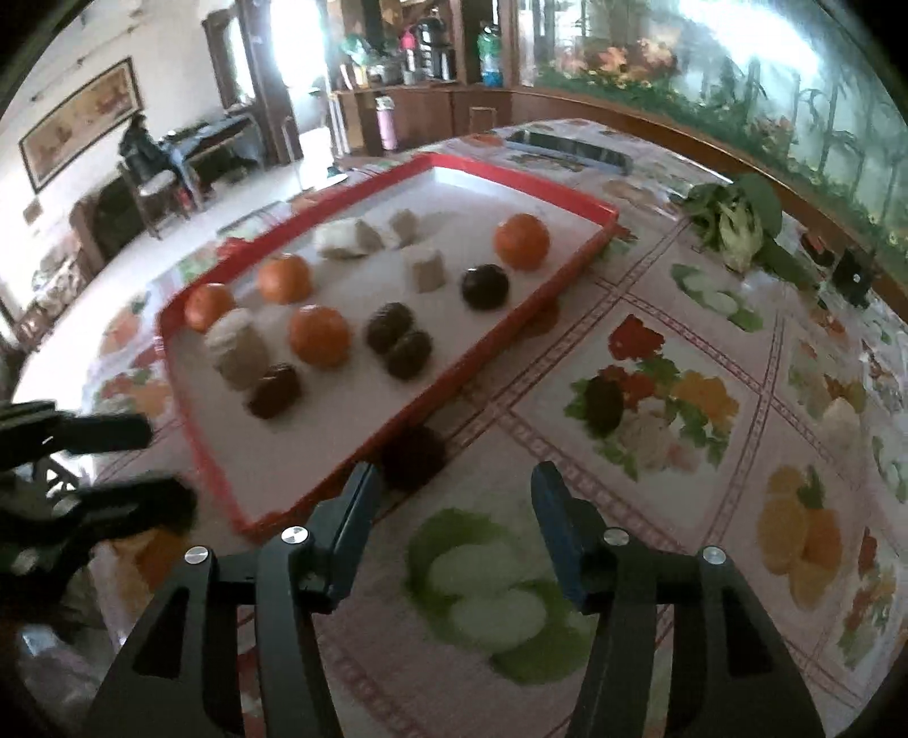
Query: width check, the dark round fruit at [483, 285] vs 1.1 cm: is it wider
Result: yes
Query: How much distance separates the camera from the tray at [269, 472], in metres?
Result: 0.140 m
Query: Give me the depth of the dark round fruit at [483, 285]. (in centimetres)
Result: 18.1 cm
